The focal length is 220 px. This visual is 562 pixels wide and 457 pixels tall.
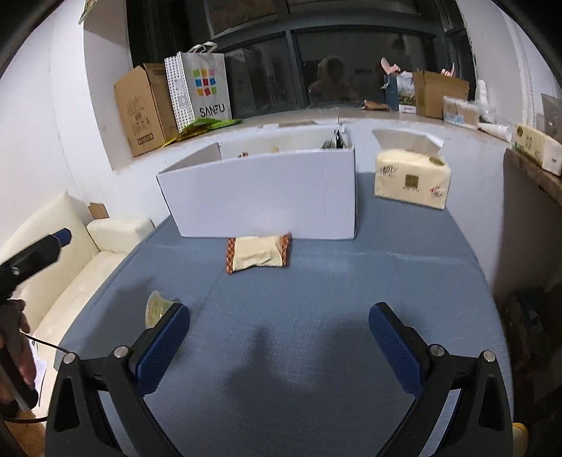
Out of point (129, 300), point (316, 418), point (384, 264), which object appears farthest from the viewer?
point (129, 300)

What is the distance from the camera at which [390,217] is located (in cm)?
29.9

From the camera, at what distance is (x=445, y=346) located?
0.434ft

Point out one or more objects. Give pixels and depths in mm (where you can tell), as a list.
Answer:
- cream sofa (70, 260)
- tissue pack (411, 178): 291 mm

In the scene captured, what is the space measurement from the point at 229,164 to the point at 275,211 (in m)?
0.083

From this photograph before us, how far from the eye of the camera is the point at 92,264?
86.7 centimetres

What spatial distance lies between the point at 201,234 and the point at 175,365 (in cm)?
21.7

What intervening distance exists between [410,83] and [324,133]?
1.618 feet

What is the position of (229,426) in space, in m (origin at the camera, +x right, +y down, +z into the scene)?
(-0.037, 0.142, 0.120)

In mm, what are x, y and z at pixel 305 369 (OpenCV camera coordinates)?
(23, 104, 154)

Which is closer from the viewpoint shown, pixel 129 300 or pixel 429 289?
pixel 429 289

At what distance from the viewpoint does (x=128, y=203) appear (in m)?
0.801

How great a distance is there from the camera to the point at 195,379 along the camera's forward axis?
0.156 meters

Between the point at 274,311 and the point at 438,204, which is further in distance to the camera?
the point at 438,204

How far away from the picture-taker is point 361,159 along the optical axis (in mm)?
448

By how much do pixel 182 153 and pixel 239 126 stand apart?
19.0cm

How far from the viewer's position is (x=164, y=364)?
0.242 feet

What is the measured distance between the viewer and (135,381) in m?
0.053
